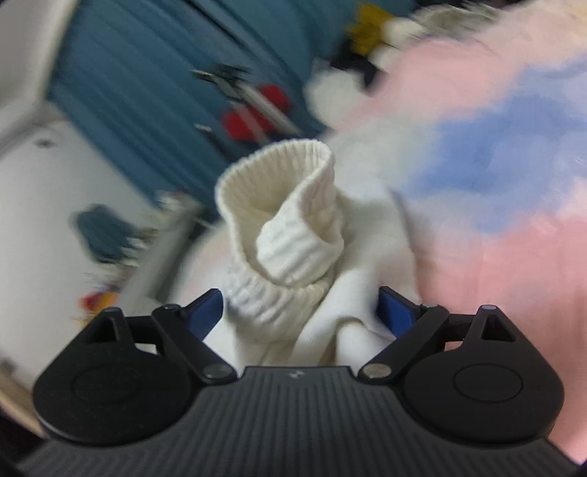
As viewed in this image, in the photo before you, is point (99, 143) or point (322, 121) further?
point (99, 143)

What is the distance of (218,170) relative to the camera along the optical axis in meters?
1.88

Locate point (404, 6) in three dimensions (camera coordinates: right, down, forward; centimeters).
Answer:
(56.5, -121.1, 102.2)

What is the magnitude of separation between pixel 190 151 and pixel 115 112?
2.449 feet

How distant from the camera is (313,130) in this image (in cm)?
152.2

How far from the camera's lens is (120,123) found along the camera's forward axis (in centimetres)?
166.4

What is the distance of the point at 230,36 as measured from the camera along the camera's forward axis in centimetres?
126.4

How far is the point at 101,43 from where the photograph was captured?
1222 millimetres

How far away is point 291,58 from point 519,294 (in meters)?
1.57

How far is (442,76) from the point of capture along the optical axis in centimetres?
34.5

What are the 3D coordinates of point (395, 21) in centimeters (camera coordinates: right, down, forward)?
(37.5, -81.5, 78.6)

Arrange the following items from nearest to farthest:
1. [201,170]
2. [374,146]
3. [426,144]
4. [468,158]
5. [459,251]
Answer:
[459,251] → [468,158] → [426,144] → [374,146] → [201,170]

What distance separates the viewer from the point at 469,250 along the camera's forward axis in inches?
8.08

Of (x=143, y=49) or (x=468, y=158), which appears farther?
(x=143, y=49)

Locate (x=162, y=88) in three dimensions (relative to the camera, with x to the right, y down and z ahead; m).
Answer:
(-0.919, -0.944, 1.489)

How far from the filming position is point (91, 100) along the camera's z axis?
152.4 cm

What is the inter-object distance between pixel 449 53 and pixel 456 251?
1.266 feet

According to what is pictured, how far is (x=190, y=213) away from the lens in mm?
1859

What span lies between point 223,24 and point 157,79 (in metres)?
0.59

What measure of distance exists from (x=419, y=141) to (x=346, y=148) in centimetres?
18.0

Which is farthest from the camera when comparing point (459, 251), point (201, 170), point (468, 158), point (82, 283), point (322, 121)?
point (201, 170)

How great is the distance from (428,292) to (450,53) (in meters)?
0.42

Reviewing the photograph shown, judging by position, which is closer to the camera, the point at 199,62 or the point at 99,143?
the point at 199,62
